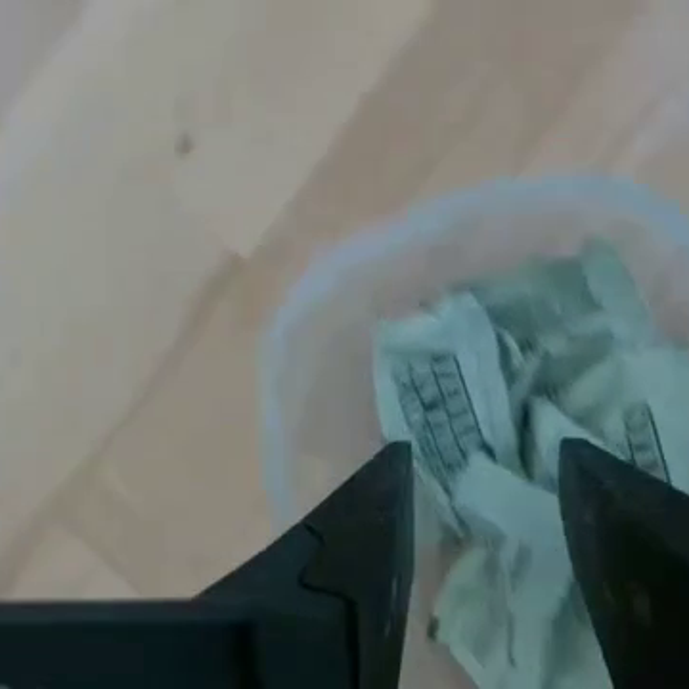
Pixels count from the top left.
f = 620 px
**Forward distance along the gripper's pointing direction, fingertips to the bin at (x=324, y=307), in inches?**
2.6in

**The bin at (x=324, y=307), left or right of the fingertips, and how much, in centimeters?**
3.8cm to the left

